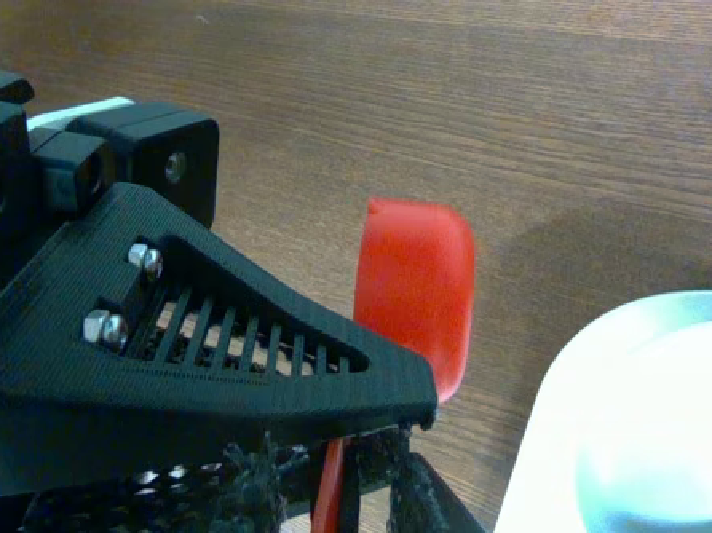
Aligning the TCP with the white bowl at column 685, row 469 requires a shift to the right.
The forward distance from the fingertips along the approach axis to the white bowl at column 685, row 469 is 98 mm.
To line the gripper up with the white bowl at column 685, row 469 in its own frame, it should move 148 mm to the right and 93 mm down.
